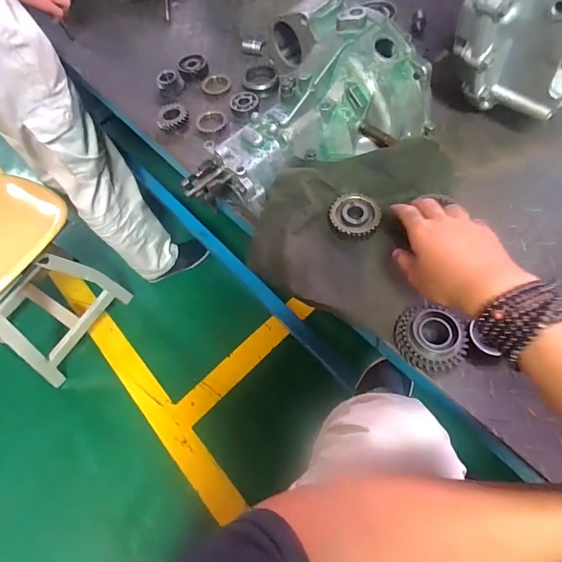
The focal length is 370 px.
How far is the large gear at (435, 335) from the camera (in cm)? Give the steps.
Endpoints: (393, 340), (468, 340)
Actual span ≈ 8.8 cm
Apparent span = 468 - 393 = 75 px
Distance = focal length × actual span / apparent span = 370 × 8.8 / 75 = 43.4 cm
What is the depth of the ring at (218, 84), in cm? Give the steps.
Endpoints: (201, 85), (231, 85)
Actual span ≈ 5.8 cm
Apparent span = 231 - 201 = 30 px
Distance = focal length × actual span / apparent span = 370 × 5.8 / 30 = 71.5 cm
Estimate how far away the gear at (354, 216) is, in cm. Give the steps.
Endpoints: (327, 216), (381, 216)
Actual span ≈ 7.5 cm
Apparent span = 381 - 327 = 54 px
Distance = focal length × actual span / apparent span = 370 × 7.5 / 54 = 51.4 cm
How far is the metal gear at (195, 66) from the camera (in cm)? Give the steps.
Endpoints: (177, 68), (208, 68)
Actual span ≈ 6.1 cm
Apparent span = 208 - 177 = 31 px
Distance = focal length × actual span / apparent span = 370 × 6.1 / 31 = 72.8 cm
